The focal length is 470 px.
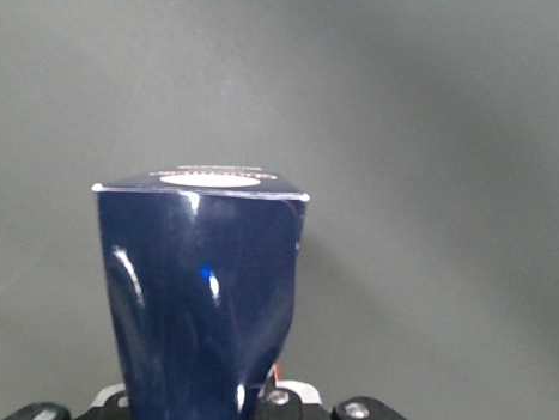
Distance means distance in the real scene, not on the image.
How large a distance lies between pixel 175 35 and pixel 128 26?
3.7 cm

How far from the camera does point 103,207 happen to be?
8.4 cm

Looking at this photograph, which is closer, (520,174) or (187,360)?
(187,360)

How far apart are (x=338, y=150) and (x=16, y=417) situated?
29.5 cm

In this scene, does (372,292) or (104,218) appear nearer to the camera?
(104,218)

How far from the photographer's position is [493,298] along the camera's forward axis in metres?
0.37

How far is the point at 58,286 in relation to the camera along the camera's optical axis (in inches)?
13.99

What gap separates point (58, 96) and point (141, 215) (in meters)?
0.32

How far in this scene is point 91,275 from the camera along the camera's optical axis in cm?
35.8

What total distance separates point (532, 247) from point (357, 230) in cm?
13.5

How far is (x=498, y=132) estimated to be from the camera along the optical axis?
364 millimetres

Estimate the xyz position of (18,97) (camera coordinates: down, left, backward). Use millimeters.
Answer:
(-88, 204, -347)

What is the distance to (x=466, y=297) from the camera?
0.37 meters

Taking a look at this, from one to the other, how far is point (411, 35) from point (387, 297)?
20.1cm

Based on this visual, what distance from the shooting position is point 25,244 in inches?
13.90

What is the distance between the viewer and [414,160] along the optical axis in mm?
365

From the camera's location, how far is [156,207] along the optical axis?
0.267ft

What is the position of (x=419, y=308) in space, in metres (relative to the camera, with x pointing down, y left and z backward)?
(0.076, -0.108, -0.370)

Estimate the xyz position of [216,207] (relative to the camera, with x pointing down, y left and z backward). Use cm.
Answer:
(0.0, 1.1, -8.2)

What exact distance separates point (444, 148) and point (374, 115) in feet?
0.20
